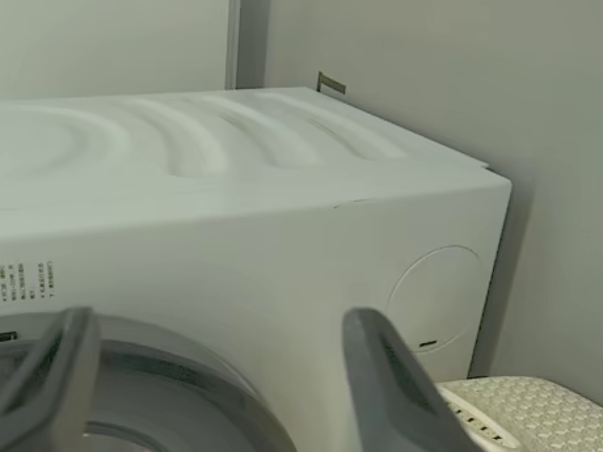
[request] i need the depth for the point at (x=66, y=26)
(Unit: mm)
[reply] 916
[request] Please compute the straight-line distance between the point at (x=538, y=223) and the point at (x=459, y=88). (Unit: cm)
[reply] 17.6
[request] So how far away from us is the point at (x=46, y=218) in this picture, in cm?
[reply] 44.1
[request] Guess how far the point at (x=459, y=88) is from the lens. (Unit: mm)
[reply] 713
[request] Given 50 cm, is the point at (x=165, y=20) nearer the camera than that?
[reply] no
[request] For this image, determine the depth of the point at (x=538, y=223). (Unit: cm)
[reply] 61.2
